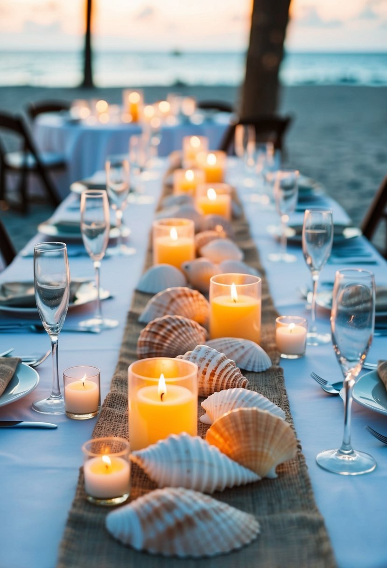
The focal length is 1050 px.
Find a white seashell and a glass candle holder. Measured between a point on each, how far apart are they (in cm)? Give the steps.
White seashell: at (181, 523), depth: about 94.9 cm
Glass candle holder: at (162, 399), depth: about 111.1 cm
Offset in the image plane: about 9.7 cm
Depth offset = 111.1 - 94.9 = 16.2 cm
Distance = sqrt(offset in the image plane^2 + depth offset^2) = sqrt(9.7^2 + 16.2^2) = 18.9 cm
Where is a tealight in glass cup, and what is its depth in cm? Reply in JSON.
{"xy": [107, 470], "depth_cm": 104.1}
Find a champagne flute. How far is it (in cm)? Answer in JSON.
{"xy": [350, 358], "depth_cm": 109.6}
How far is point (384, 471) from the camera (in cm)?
113.9
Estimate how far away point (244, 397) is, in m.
1.150
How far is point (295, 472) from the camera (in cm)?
110.5
